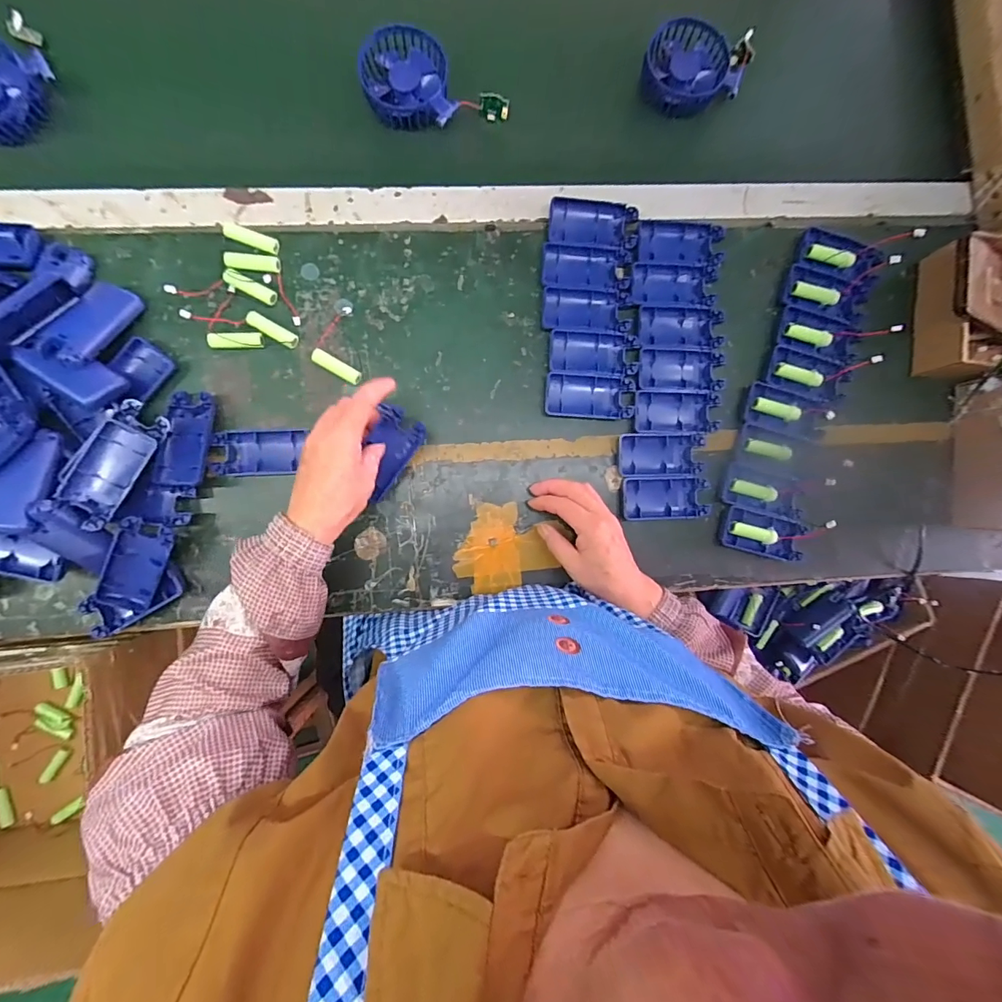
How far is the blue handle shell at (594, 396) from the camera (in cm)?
48.3
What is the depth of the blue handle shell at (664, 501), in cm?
48.8
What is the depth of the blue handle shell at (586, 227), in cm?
48.0
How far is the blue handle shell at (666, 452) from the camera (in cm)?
48.5
